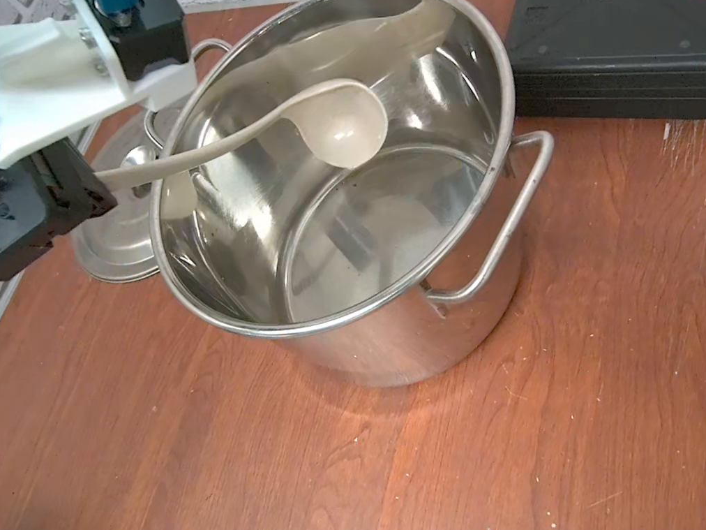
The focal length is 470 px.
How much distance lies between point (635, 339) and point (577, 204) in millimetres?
123

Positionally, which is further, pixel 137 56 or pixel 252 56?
pixel 252 56

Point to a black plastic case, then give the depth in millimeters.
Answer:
[626, 0], 397 millimeters

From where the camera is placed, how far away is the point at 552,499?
315mm

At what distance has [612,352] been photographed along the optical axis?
1.115 ft

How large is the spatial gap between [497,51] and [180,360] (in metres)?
0.41

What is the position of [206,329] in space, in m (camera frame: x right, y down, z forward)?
(-0.150, 0.065, 0.516)

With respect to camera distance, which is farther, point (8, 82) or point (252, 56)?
point (252, 56)

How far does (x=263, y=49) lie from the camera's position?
0.41 metres

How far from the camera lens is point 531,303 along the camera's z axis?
382mm

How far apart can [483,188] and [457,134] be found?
7.41 inches

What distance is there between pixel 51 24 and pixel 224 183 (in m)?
0.23

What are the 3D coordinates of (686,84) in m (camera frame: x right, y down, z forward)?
(0.272, -0.136, 0.361)

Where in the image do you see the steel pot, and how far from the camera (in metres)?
(503, 110), 0.274 metres

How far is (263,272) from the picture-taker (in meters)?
0.48

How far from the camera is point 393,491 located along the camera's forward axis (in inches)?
14.39

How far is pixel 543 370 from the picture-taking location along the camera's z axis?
0.36 metres

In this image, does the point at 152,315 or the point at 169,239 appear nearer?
the point at 169,239

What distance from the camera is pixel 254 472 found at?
423 millimetres
